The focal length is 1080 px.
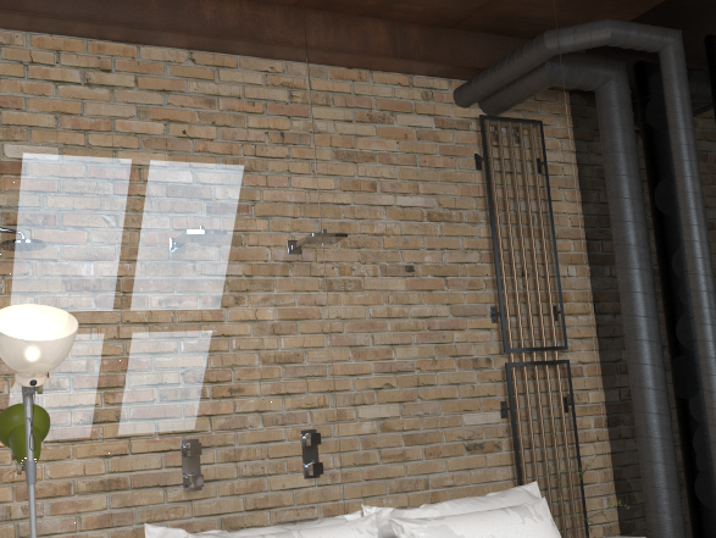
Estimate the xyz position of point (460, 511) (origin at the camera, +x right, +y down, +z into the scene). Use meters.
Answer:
(0.41, 0.97, 4.30)

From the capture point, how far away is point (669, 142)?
600cm

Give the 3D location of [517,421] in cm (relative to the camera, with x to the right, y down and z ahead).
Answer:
(73, 70, 491)

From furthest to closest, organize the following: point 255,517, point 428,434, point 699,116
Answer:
point 699,116, point 428,434, point 255,517

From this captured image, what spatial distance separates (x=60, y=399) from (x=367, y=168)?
1646mm

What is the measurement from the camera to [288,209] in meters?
4.61

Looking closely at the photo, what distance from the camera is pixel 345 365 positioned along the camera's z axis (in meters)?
4.58

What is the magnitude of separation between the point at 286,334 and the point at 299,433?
1.34 ft

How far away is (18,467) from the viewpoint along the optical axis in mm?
3617

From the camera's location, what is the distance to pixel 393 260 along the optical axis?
4.78 meters

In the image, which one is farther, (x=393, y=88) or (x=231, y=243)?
(x=393, y=88)

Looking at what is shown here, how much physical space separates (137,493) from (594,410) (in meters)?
2.21

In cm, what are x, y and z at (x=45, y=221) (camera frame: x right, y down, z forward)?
(-116, -18, 415)

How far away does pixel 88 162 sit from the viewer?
4.26 metres

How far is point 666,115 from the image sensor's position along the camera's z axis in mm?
6016

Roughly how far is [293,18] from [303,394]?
1.64 meters

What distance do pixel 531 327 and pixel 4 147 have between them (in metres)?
2.42

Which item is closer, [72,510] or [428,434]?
[72,510]

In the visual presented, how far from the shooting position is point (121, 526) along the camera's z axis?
159 inches

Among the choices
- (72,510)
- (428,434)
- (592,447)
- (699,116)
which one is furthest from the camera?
(699,116)

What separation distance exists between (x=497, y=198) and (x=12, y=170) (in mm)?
2160

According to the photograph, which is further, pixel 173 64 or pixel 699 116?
pixel 699 116

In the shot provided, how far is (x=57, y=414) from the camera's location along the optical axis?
403 centimetres
